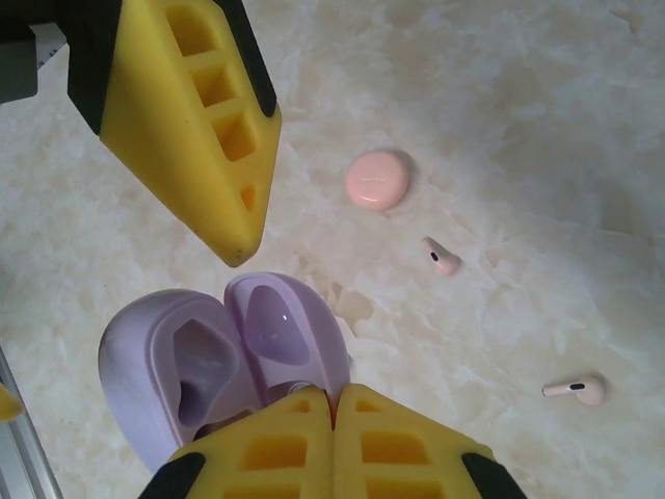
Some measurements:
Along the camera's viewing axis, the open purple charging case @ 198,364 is 4 inches out.
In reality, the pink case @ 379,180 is 2 inches wide.
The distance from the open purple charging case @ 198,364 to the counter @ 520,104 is 13 inches.
